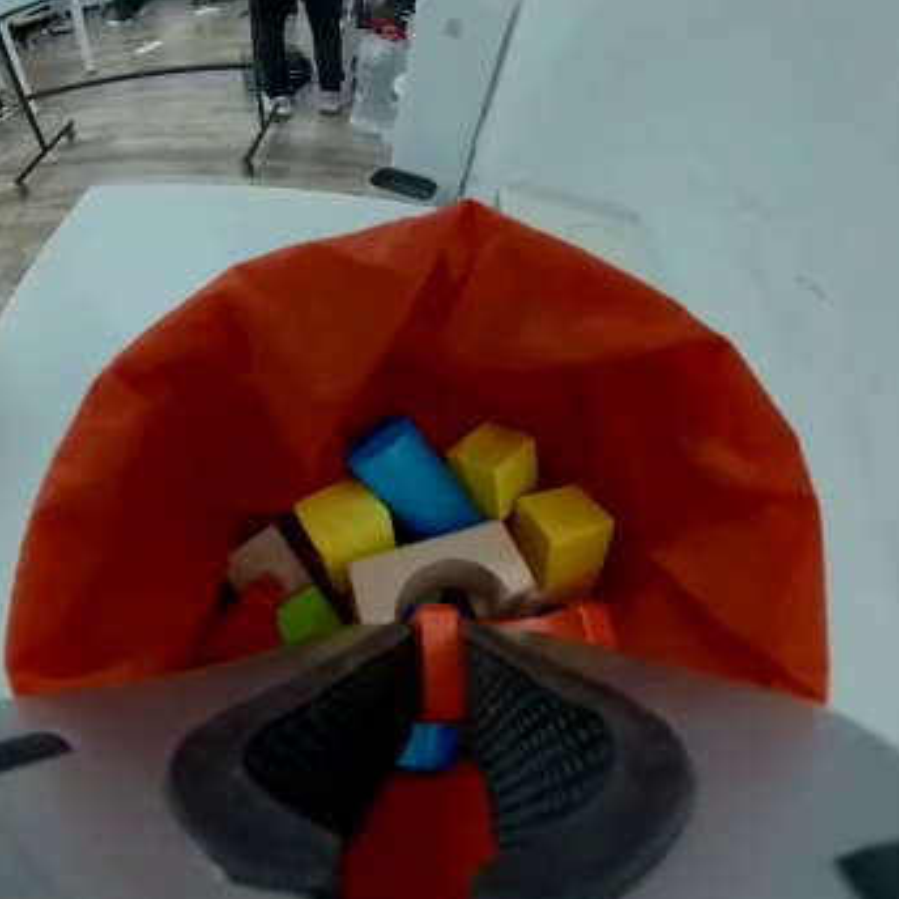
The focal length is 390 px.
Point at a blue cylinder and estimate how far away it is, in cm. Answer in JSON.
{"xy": [416, 471], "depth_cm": 14.9}
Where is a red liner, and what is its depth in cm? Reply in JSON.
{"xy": [701, 422], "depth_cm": 9.4}
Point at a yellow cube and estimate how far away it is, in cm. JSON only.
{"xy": [560, 539], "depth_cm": 14.5}
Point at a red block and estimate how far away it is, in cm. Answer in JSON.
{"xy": [440, 672], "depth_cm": 10.3}
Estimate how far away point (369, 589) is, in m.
0.136
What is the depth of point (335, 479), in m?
0.156
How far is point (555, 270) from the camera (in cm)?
9.5
